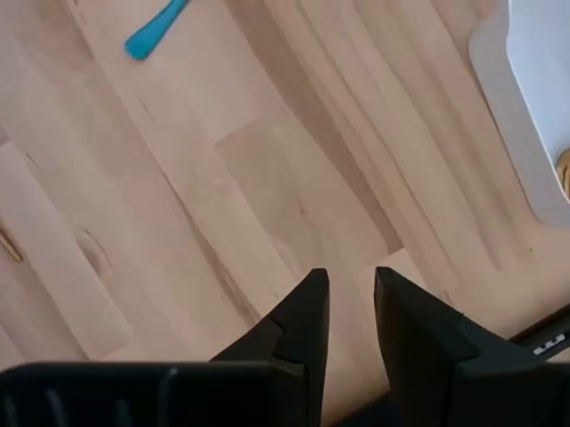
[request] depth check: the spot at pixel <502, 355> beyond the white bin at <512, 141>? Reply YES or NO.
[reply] NO
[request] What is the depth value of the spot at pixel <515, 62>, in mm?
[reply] about 291 millimeters
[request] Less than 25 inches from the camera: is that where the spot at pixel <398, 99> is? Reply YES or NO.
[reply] YES
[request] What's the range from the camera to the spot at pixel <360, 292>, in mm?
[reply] about 316 millimeters
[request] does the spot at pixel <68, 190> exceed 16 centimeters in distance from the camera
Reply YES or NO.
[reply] YES
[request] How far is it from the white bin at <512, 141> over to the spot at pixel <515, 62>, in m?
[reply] about 0.064 meters
